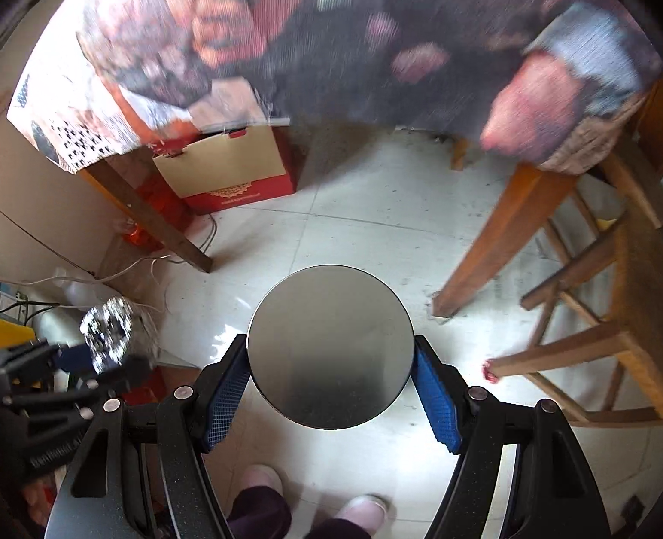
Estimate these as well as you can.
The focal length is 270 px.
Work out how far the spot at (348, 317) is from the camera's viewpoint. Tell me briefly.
Looking through the camera, the spot at (348, 317) is about 0.104 meters away.
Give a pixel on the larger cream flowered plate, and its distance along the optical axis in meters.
I can't tell, because I don't see any larger cream flowered plate.
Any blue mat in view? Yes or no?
no
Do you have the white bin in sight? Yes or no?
no
